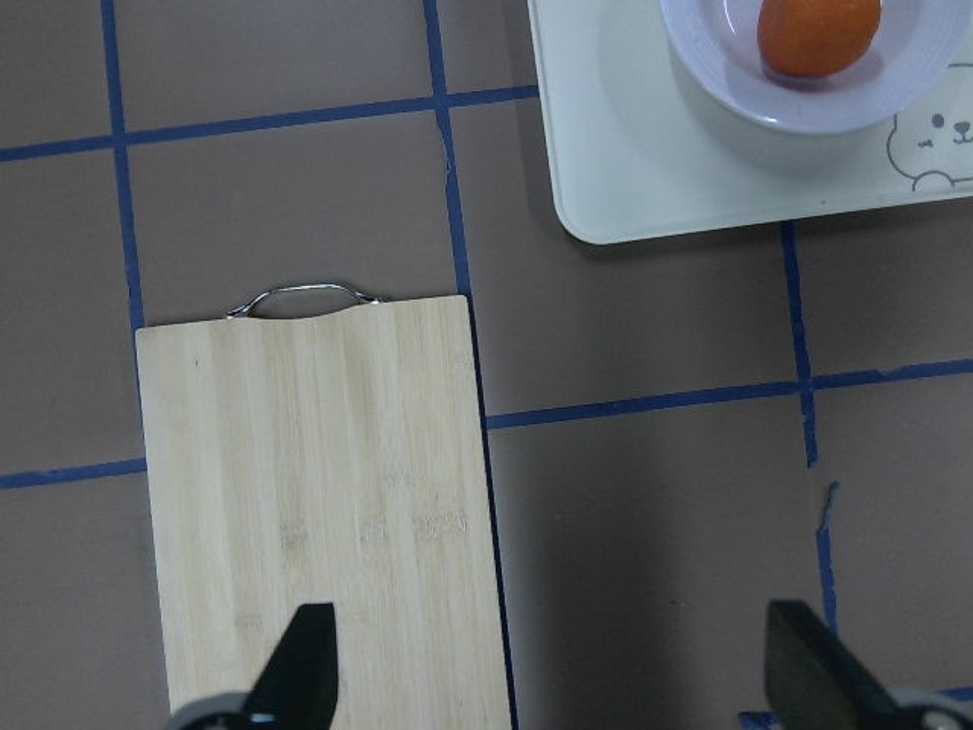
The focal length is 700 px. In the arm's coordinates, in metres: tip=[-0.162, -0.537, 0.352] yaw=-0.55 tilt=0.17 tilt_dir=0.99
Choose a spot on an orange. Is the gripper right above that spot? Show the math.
Orange: pixel (806, 37)
Spot straight below the gripper: (510, 475)
Error right in the image ≈ 0.196 m
Error up in the image ≈ 0.282 m
Image right, in the arm's axes = (cos(yaw), sin(yaw)) = (cos(-0.55), sin(-0.55)) = (0.853, -0.523)
Image up, in the arm's axes = (-sin(yaw), cos(yaw)) = (0.523, 0.853)
Move = error right * image right + error up * image up = 0.196 * (0.853, -0.523) + 0.282 * (0.523, 0.853) = (0.315, 0.138) m
Target = tip + move = (-0.162, -0.537) + (0.315, 0.138) = (0.153, -0.399) m
Length of the move = sqrt(0.315^2 + 0.138^2) = 0.344 m
Lined up (within 0.02 m)? 0.344 >= 0.02, so no
